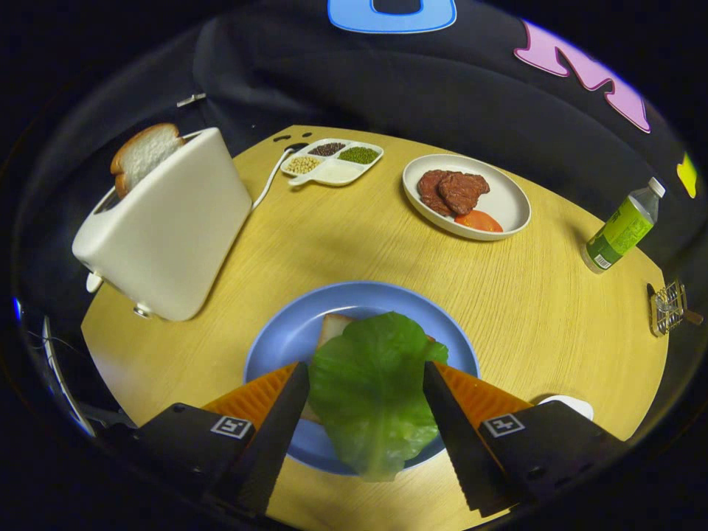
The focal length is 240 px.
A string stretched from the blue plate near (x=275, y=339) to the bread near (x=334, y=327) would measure 6 cm.
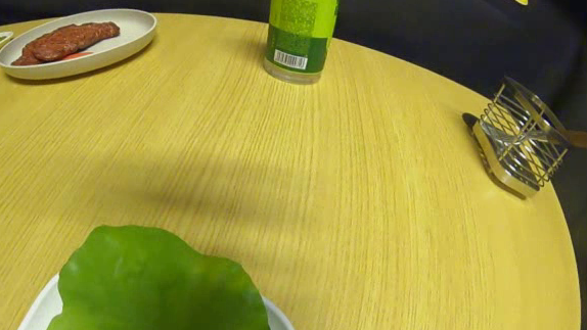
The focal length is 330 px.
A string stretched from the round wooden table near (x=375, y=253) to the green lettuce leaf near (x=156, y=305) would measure 14 cm.
